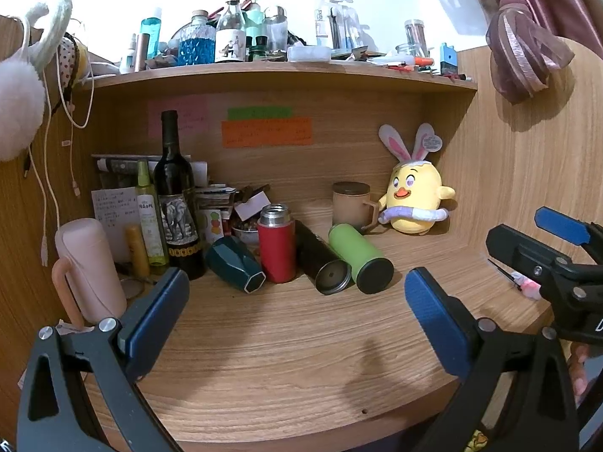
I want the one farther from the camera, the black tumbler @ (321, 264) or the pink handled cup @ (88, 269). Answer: black tumbler
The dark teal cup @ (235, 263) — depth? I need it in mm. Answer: 393
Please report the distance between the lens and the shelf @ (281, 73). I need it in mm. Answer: 367
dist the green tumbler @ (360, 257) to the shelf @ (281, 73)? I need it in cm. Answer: 31.4
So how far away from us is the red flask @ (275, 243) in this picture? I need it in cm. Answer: 40.4
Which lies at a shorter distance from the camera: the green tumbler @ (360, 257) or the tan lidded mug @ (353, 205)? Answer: green tumbler
